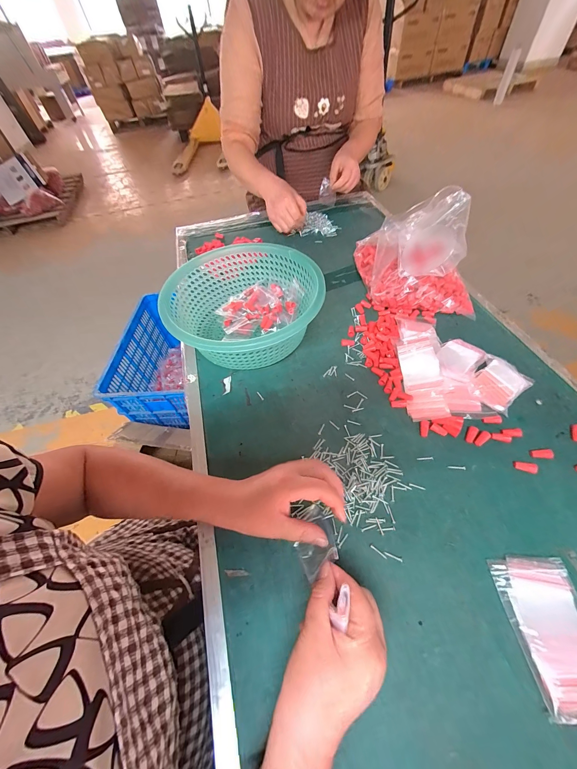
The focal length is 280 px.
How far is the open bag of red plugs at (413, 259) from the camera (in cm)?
55.4
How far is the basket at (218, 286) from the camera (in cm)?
50.8
